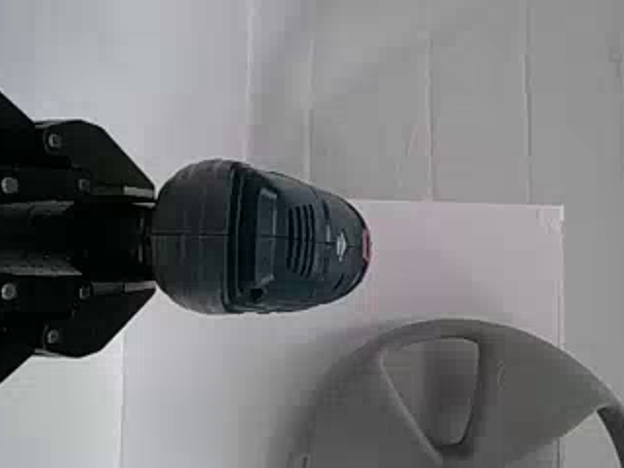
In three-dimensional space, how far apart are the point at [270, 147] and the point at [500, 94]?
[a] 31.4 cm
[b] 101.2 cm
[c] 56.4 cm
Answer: [c]
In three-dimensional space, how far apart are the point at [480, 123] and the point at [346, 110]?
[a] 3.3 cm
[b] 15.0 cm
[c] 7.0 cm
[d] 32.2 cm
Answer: [d]
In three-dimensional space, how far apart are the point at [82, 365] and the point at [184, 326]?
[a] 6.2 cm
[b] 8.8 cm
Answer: [b]
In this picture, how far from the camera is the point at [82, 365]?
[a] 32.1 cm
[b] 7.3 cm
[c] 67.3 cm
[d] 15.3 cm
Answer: [a]
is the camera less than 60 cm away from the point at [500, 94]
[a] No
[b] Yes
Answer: [a]
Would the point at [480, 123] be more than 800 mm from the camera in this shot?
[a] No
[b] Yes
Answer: [b]
